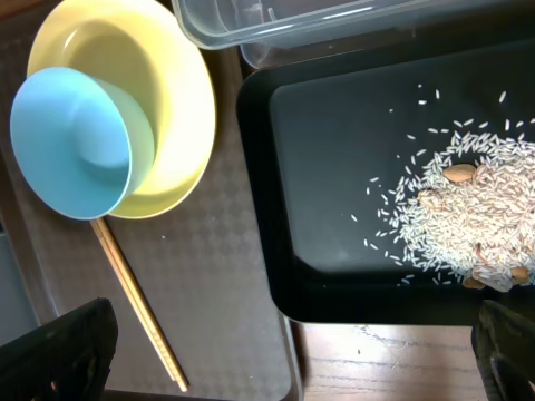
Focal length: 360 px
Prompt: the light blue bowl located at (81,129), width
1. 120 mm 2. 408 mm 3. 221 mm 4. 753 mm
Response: 1.

